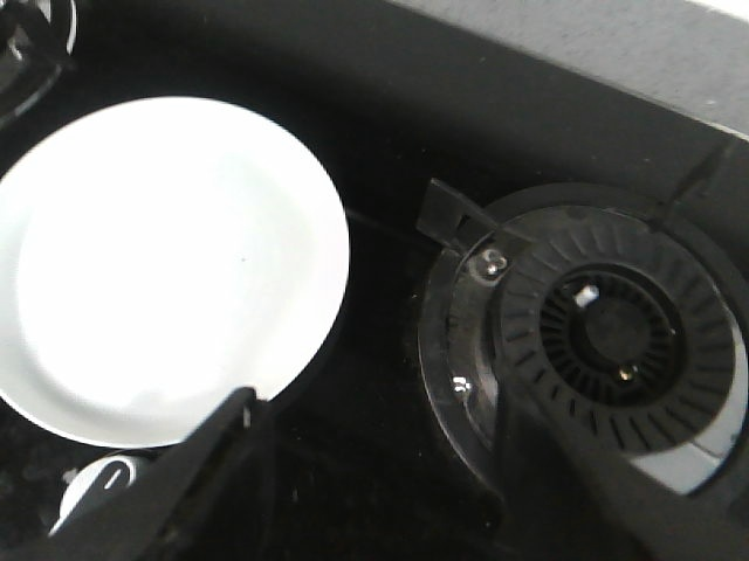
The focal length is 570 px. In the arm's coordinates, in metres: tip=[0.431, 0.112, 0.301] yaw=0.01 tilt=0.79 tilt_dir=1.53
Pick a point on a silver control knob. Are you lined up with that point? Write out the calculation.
Silver control knob: at (101, 485)
Where the gripper would land if it went straight down: (368, 485)
Offset right in the picture ~ -0.105 m
Offset up in the picture ~ -0.001 m
Picture right, in the arm's axes = (cos(yaw), sin(yaw)) = (cos(0.01), sin(0.01)) = (1.000, 0.010)
Picture up, in the arm's axes = (-sin(yaw), cos(yaw)) = (-0.010, 1.000)
Move = offset right * picture right + offset up * picture up = -0.105 * (1.000, 0.010) + (-0.001) * (-0.010, 1.000) = (-0.105, -0.002) m
New position = tip + move = (0.431, 0.112) + (-0.105, -0.002) = (0.326, 0.110) m
Distance to move = sqrt((-0.105)**2 + (-0.002)**2) = 0.105 m
Lined up (within 0.02 m)? 0.105 >= 0.02, so no
